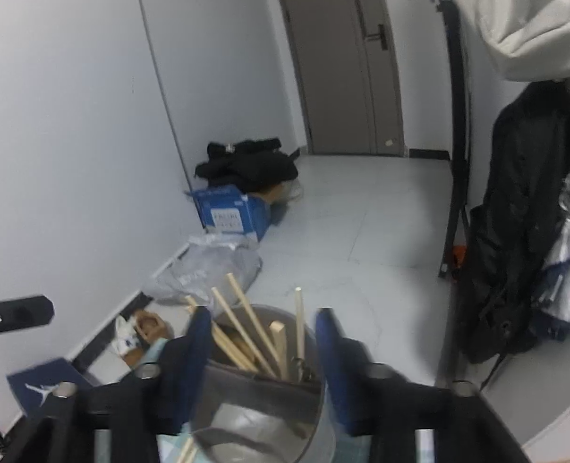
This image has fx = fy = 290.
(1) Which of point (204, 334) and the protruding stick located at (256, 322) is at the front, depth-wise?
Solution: point (204, 334)
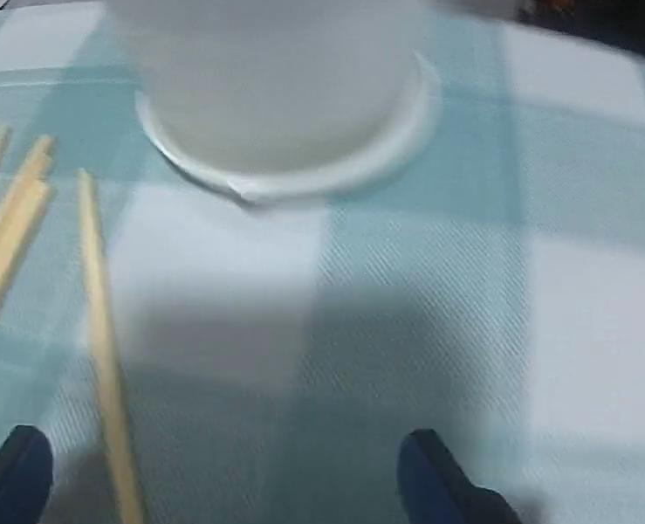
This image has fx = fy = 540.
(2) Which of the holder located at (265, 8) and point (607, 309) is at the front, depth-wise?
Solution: the holder located at (265, 8)
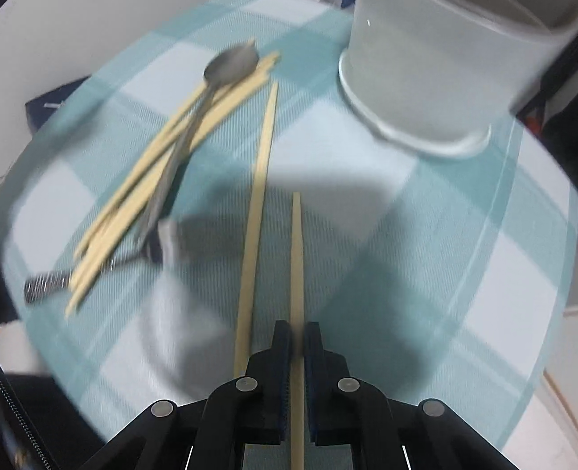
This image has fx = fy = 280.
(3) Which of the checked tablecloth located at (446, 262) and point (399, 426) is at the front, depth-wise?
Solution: point (399, 426)
